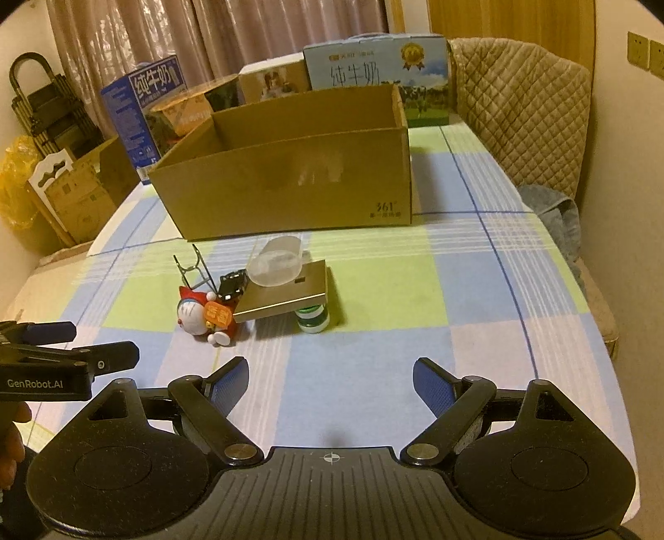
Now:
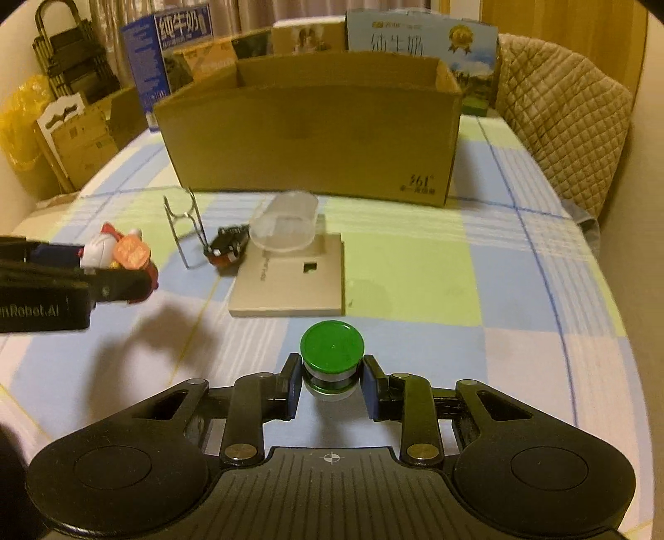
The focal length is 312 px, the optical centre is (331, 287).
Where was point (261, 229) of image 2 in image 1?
[257, 270]
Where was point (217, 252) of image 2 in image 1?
[228, 297]
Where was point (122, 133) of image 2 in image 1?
[114, 183]
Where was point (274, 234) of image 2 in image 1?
[269, 272]
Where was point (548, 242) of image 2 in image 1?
[509, 239]
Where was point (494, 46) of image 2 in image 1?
[445, 56]
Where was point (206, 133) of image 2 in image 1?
[198, 192]
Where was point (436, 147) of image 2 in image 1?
[393, 177]
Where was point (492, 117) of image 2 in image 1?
[454, 123]
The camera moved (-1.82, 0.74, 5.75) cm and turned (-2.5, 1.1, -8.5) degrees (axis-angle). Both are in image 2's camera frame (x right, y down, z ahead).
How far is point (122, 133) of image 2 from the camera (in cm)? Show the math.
In image 1: (114, 183)
Lens distortion: too large to triangulate
Depth by eye ≈ 92.4 cm
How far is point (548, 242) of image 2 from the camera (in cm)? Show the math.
In image 1: (509, 239)
Lens distortion: too large to triangulate
Depth by eye ≈ 27.0 cm
